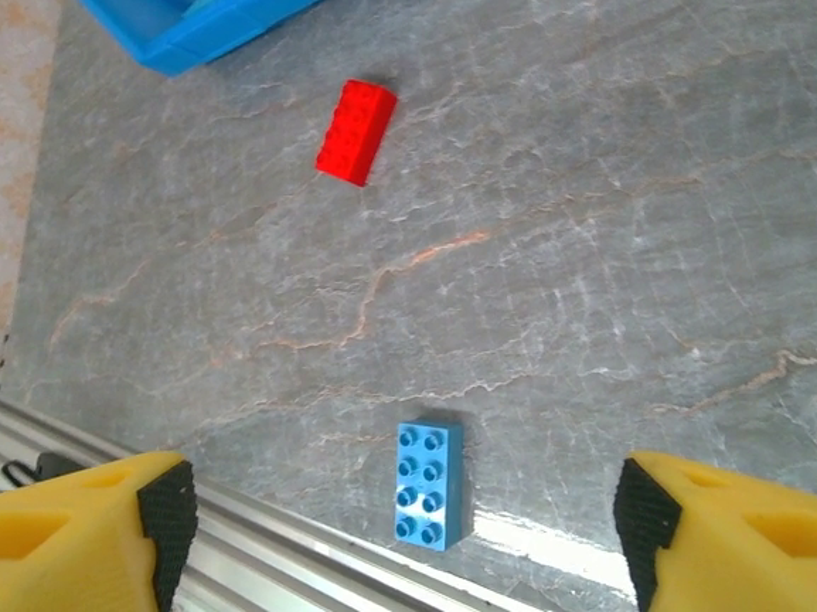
How far away along the pointing direction is the small blue brick seen at (429, 448) from the gripper fingertips? A rough figure will do. -> It's 6 in.
Which direction, left or right, aligns the end effector with the small blue brick seen at (429, 448)? -> I'm going with right.
